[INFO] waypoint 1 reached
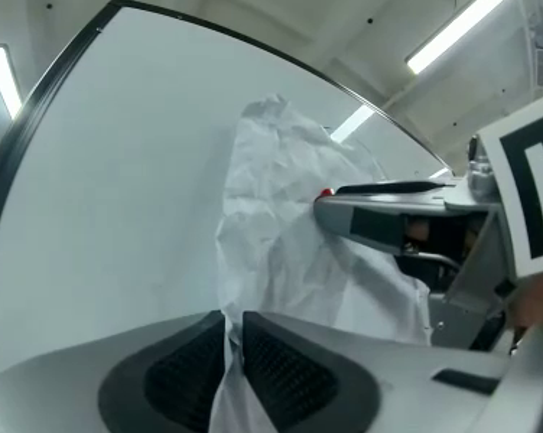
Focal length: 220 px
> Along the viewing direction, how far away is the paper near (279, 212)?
roughly 0.159 m
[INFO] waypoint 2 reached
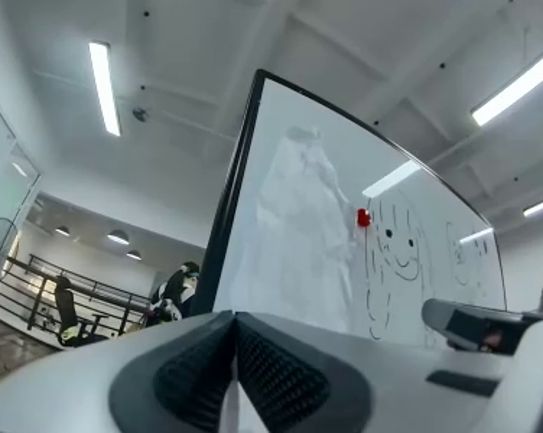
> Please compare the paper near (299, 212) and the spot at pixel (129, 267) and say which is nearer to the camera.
the paper near (299, 212)
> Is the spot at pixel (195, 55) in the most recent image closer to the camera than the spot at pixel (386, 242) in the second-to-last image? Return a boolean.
false
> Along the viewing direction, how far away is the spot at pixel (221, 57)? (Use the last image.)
roughly 2.225 m
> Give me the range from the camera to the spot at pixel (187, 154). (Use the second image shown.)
roughly 3.658 m
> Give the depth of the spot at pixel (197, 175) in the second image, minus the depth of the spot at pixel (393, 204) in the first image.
3.841 m
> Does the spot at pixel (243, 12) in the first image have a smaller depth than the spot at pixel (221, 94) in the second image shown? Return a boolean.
true
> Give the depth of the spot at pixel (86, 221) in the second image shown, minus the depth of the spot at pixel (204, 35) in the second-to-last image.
3.151 m
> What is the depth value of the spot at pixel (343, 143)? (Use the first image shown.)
roughly 0.276 m
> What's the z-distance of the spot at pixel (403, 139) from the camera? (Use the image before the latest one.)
roughly 0.498 m
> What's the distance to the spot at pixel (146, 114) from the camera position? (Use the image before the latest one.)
roughly 0.137 m
